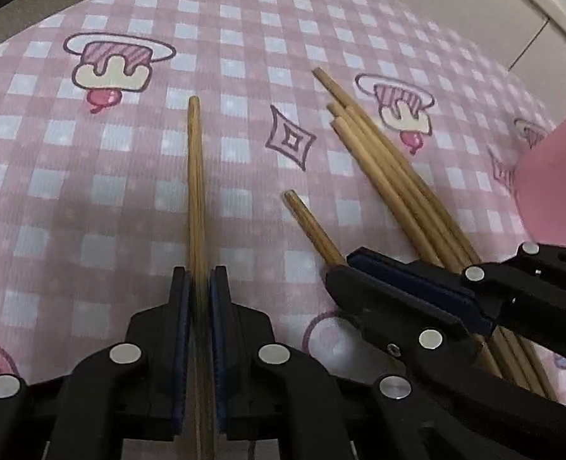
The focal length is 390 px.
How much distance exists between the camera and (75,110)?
0.455ft

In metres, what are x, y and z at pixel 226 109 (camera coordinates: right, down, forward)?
(-0.024, -0.053, 0.164)

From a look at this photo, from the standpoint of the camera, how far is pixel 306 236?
15.2cm

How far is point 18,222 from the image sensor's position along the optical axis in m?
0.114

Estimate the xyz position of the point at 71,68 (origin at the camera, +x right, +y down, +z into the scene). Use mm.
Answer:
(-93, -72, 145)

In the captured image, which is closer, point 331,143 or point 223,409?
point 223,409

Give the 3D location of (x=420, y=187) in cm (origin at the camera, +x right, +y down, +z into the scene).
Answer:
(6.6, -1.8, 17.9)

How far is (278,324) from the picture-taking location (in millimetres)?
134

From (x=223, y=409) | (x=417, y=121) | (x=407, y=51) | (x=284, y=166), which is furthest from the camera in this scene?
(x=407, y=51)

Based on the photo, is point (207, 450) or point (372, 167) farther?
point (372, 167)

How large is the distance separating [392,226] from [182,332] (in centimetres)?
11.0

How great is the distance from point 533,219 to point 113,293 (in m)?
0.225

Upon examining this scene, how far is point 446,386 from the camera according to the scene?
0.090 meters

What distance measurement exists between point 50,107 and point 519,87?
35.1cm

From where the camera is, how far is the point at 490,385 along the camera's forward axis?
0.085 metres

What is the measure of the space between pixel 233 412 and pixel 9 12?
1.479 meters

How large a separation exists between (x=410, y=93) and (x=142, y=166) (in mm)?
160

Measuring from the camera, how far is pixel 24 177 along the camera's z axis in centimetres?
12.1

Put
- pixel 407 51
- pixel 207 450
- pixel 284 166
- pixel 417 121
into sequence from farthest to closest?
pixel 407 51
pixel 417 121
pixel 284 166
pixel 207 450

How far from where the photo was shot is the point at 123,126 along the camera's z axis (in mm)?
143

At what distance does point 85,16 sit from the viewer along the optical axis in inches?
6.32

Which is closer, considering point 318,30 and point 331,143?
point 331,143

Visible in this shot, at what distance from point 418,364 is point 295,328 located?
50mm
